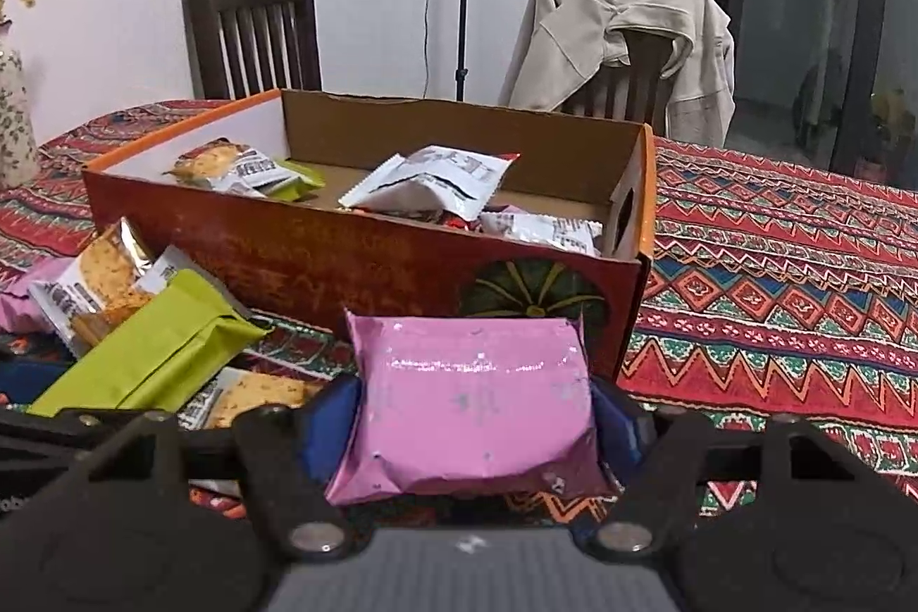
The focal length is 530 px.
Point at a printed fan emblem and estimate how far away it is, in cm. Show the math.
Location: (535, 294)
Endpoints: (474, 281), (607, 311)
Size in pixels = √((607 - 474)² + (311 - 281)²) = 136 px
Physical size ≈ 5.2 cm
Distance from the camera = focal length · physical size / size in pixels = 530 · 5.2 / 136 = 20.3 cm
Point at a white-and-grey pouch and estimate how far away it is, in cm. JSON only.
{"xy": [433, 182], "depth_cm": 26.5}
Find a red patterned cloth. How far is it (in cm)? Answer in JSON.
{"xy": [824, 301], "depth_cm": 28.7}
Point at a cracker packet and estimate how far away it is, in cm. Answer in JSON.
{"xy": [218, 167], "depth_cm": 32.5}
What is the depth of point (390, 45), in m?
1.542
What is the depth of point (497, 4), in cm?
166.8
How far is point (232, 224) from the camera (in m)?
0.228
